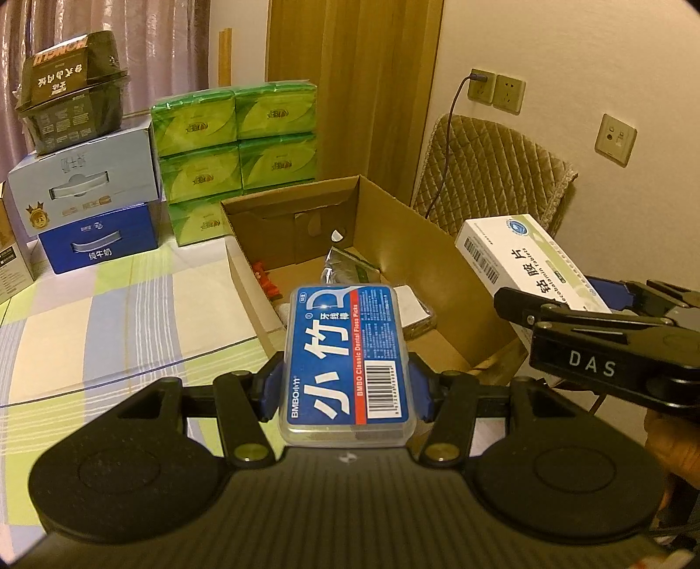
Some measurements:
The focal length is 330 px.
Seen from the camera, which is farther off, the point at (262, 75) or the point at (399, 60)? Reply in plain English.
The point at (399, 60) is more distant.

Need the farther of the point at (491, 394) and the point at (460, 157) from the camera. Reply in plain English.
The point at (460, 157) sits farther back.

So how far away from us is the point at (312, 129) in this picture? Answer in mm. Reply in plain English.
496 millimeters, roughly.

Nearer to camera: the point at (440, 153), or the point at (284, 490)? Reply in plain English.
The point at (284, 490) is closest.

